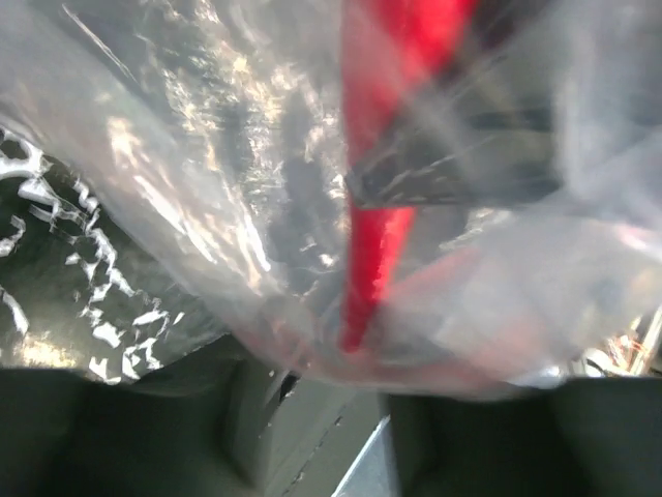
Question: What's the depth of the surface at [19, 153] in this frame? Answer in a sentence.
Answer: The camera sees the surface at [19, 153] at a depth of 161mm.

Question: Which is the far one, the surface at [172, 338] or the surface at [58, 242]? Answer in a sentence.
Answer: Comparing the surface at [172, 338] with the surface at [58, 242], the object at greater depth is the surface at [172, 338].

Question: how far away is the surface at [57, 222] from the camera in this shot
Tell me briefly.
Answer: From the lens, the surface at [57, 222] is about 176mm away.

Question: The surface at [26, 234] nearer to the lens than the surface at [93, 342]? (yes/no)
Answer: yes

Question: Now find how far the surface at [57, 222] is from the surface at [26, 234]. Answer in a sentence.
Answer: Taking depth into account, the surface at [26, 234] and the surface at [57, 222] are 12mm apart.

Question: Could you estimate how far the surface at [27, 344] is from the camera? Tell me briefly.
Answer: From the lens, the surface at [27, 344] is about 179mm away.

